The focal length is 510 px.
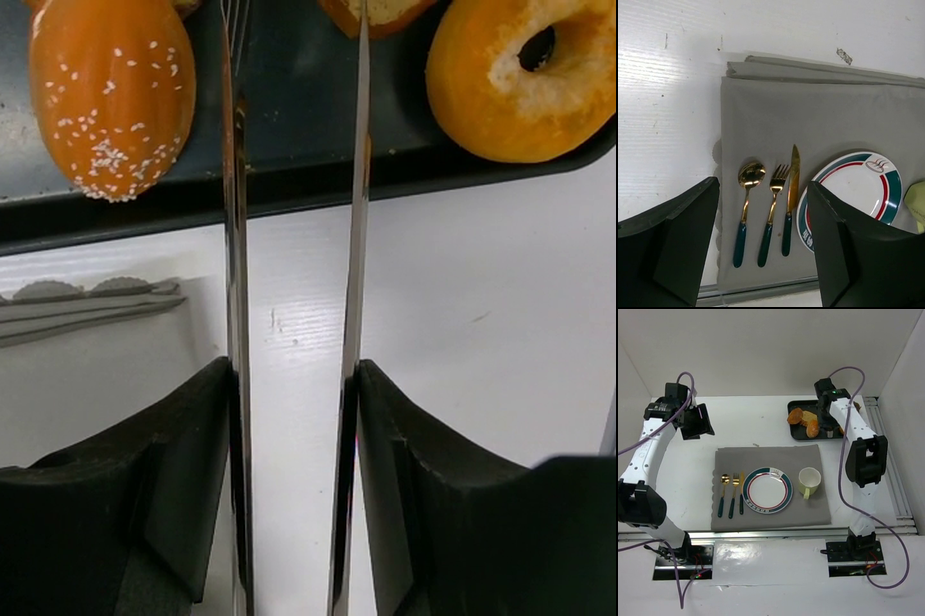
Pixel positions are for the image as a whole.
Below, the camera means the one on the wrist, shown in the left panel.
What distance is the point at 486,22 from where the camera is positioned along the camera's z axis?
7.66 inches

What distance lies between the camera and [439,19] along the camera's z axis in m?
0.22

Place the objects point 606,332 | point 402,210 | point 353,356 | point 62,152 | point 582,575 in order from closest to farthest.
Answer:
point 582,575, point 62,152, point 402,210, point 353,356, point 606,332

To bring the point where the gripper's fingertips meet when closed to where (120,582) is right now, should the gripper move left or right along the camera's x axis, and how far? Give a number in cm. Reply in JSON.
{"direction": "left", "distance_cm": 2.2}

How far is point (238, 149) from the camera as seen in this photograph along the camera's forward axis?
0.22m

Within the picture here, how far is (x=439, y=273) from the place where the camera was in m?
0.28

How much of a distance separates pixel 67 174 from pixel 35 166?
4.1 cm

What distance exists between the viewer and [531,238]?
282 mm

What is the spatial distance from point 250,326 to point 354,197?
0.09 m

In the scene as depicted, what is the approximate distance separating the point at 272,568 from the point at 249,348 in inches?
6.92

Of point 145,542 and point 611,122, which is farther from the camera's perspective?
point 611,122

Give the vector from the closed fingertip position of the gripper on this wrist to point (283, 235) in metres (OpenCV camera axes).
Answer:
(-0.008, -0.054, 0.099)

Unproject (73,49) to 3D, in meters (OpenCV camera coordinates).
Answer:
(-0.071, -0.079, 0.152)

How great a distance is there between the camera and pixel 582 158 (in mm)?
241

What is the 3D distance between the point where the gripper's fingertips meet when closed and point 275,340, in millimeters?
123

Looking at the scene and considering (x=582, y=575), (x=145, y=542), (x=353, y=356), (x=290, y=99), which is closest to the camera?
(x=582, y=575)

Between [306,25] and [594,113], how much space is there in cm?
13.1

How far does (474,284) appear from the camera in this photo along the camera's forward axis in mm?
286

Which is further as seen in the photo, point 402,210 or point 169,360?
point 402,210

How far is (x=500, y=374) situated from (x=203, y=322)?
0.619 ft

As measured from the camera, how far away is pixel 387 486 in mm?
82

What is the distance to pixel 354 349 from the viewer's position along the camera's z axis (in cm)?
28.1

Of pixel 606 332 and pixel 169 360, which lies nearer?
pixel 169 360

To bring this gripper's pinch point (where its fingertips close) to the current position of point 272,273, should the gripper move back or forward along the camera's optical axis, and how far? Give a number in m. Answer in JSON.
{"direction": "forward", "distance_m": 0.106}

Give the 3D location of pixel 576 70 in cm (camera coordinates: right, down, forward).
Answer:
(11.6, -10.2, 21.3)

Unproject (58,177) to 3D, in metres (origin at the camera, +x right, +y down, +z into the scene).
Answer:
(-0.106, -0.056, 0.214)

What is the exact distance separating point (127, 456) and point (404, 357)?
0.770ft
